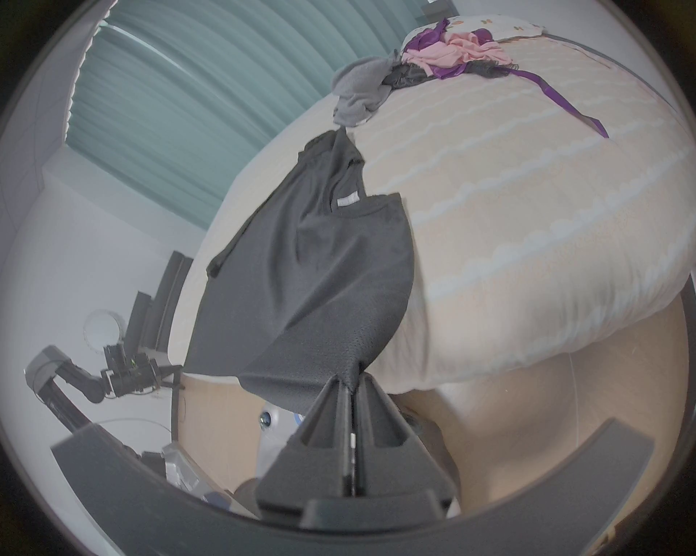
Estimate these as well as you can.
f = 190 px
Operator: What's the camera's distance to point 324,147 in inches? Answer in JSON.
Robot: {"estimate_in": 13.8}
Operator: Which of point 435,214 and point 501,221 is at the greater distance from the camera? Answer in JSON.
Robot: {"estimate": "point 435,214"}
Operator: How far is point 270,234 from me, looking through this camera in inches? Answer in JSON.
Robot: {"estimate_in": 12.5}
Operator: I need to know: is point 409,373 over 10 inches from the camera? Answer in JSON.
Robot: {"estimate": false}
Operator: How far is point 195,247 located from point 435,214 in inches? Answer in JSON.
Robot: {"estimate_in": 114.0}
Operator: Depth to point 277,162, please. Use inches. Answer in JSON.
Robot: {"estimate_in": 23.9}
